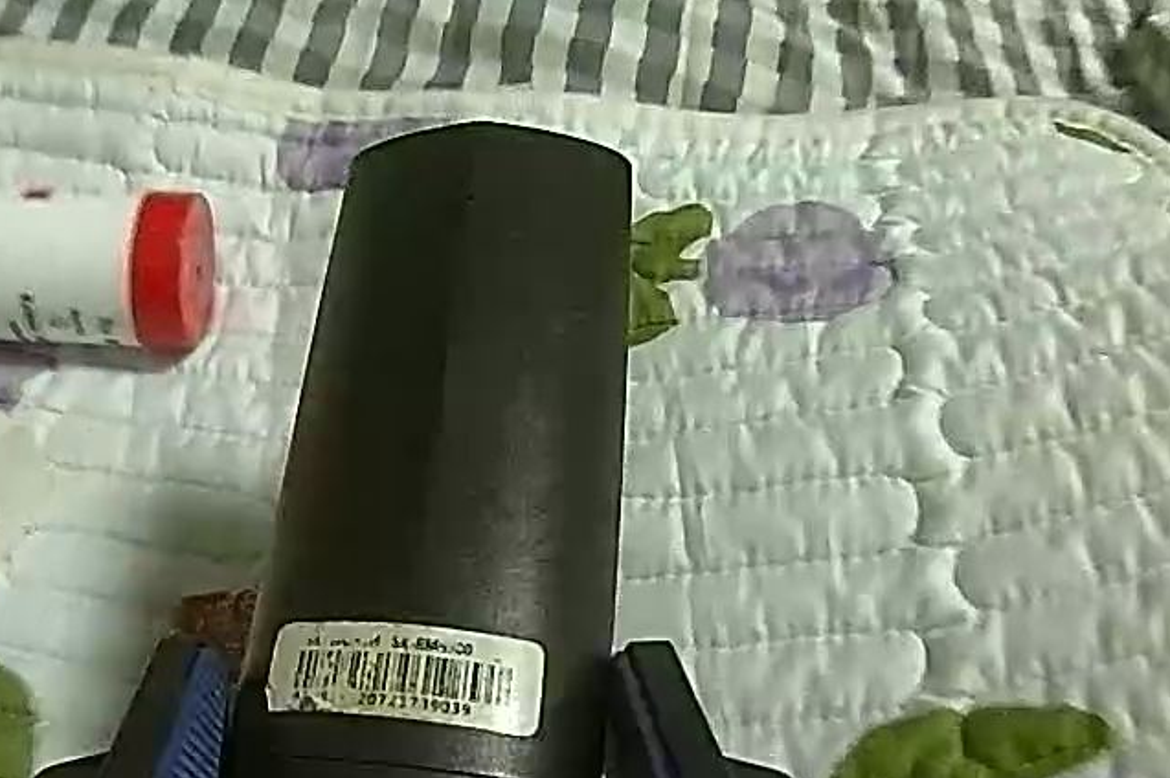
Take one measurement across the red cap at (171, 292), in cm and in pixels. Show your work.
Physical size ≈ 3.5 cm
Opposite edges: (171, 191), (171, 351)
Apparent size = 351 - 191 = 160 px
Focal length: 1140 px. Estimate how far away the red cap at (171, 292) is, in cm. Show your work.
Distance = focal length · physical size / apparent size = 1140 · 3.5 / 160 = 24.9 cm
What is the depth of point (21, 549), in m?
0.230
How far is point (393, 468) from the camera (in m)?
0.124
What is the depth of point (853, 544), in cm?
18.5
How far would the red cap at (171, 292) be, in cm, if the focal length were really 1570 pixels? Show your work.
Distance = focal length · physical size / apparent size = 1570 · 3.5 / 160 = 34.3 cm
